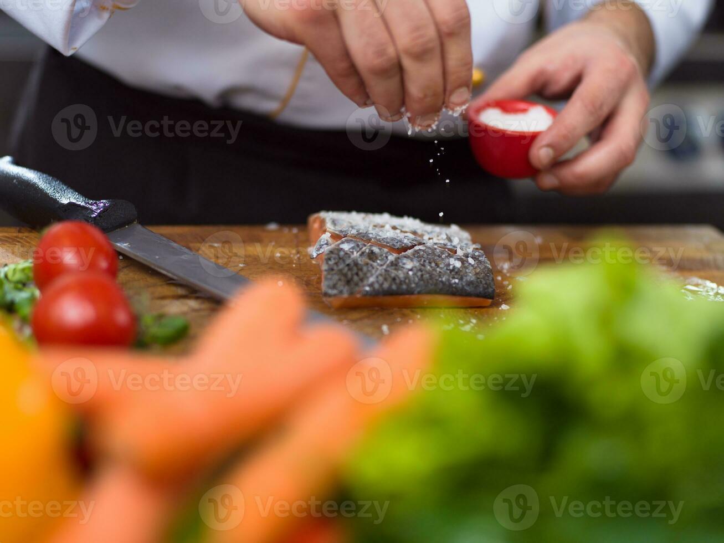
For my lab report, what is the width of the red cherry tomato at (83, 312) in inches? Digits only. -> 1.8
Which is closer to the camera if you compare the black apron at (231, 157) and the knife blade at (176, 261)? -> knife blade
Estimate how far from the lens the salmon fillet at (396, 262) is. Measure in inches. Digits only. -> 24.4
